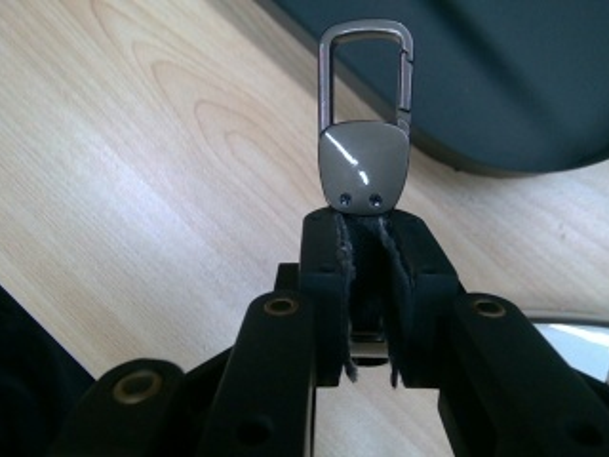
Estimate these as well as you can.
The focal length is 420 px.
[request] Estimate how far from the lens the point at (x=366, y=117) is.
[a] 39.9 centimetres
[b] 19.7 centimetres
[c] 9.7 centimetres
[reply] [b]
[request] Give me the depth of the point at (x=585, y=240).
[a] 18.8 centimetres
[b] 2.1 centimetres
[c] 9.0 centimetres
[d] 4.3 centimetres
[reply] [a]
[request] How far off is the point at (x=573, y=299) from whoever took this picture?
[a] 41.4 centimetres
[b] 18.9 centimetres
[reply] [b]
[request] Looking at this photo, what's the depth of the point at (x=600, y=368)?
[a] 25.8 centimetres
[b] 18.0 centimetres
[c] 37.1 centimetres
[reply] [b]
